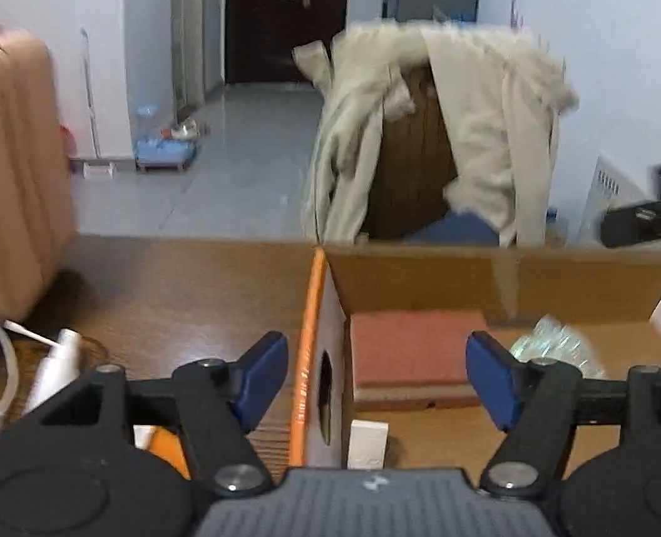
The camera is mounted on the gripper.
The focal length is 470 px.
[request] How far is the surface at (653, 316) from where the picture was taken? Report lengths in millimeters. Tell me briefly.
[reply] The z-distance from the camera to the surface at (653, 316) is 369 millimeters.
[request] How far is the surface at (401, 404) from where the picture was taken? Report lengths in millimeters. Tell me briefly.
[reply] The z-distance from the camera to the surface at (401, 404) is 300 millimeters.
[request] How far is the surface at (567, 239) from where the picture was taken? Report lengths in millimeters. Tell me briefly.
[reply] The z-distance from the camera to the surface at (567, 239) is 1498 millimeters.
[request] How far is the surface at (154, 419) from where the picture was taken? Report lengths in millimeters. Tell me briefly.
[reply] The z-distance from the camera to the surface at (154, 419) is 98 millimeters.
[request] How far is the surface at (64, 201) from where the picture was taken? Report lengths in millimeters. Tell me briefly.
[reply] The z-distance from the camera to the surface at (64, 201) is 386 millimeters.
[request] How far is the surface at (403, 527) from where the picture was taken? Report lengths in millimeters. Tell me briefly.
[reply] The z-distance from the camera to the surface at (403, 527) is 50 millimeters.
